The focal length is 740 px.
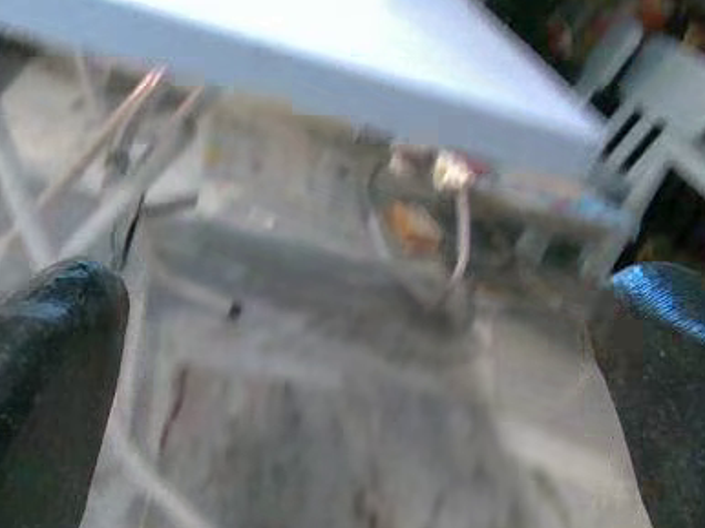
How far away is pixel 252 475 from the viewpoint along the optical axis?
1102 millimetres

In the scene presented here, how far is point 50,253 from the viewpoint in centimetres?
75.9

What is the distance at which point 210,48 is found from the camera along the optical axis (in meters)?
0.477

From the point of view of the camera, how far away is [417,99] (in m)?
0.515

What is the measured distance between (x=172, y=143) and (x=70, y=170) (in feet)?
1.241

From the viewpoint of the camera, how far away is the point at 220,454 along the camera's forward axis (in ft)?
3.650

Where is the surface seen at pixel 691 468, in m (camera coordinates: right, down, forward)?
(0.036, 0.022, 0.082)

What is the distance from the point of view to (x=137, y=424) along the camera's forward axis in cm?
109.4

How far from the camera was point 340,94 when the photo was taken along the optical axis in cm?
50.5

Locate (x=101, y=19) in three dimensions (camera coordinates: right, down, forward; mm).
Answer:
(-160, -155, 456)

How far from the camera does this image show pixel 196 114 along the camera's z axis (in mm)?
749

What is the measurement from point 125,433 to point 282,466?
31.0 cm

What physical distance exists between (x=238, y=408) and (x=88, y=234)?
51.2 centimetres

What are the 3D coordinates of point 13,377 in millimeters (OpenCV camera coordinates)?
(-31, 10, 65)

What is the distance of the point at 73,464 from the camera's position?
79 mm

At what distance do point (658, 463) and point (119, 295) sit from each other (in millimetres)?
69
